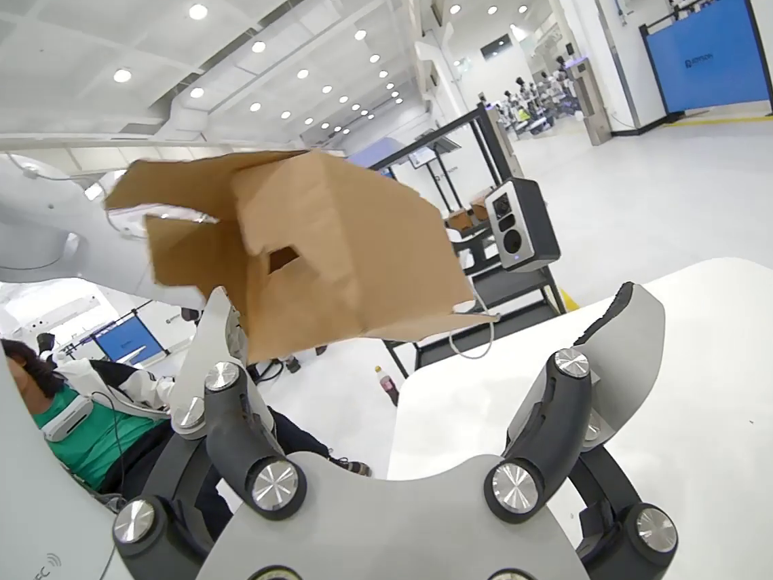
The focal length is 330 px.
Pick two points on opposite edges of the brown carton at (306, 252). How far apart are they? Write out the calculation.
Physical size ≈ 15.5 cm
Opposite edges: (153, 264), (448, 241)
Size in the image = √((448 - 153)² + (264 - 241)²) = 296 px
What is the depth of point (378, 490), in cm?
6.2
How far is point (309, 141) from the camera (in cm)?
585.9
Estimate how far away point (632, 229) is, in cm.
211.7
